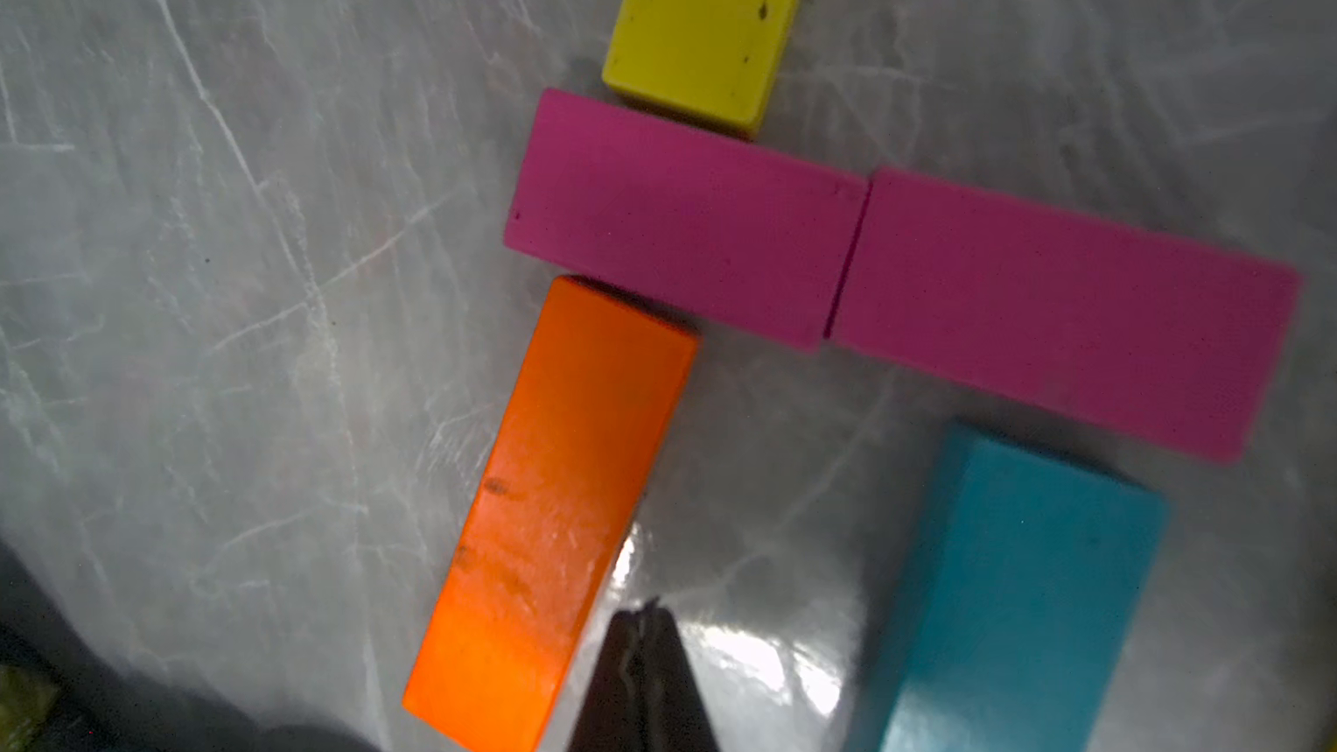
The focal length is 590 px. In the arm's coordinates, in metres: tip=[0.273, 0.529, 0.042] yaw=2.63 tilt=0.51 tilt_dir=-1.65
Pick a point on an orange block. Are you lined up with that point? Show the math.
Orange block: at (556, 514)
Where the gripper would land: (649, 574)
Offset right in the image ~ -0.016 m
Offset up in the image ~ 0.015 m
Image right, in the arm's axes = (cos(yaw), sin(yaw)) = (cos(2.63), sin(2.63)) = (-0.872, 0.490)
Image up, in the arm's axes = (-sin(yaw), cos(yaw)) = (-0.490, -0.872)
Move = offset right * image right + offset up * image up = -0.016 * (-0.872, 0.490) + 0.015 * (-0.490, -0.872) = (0.007, -0.021) m
Goal = tip + move = (0.273, 0.529) + (0.007, -0.021) = (0.280, 0.508) m
Length of the move = sqrt(0.007**2 + (-0.021)**2) = 0.022 m
Lined up (within 0.02 m)? 0.022 >= 0.02, so no
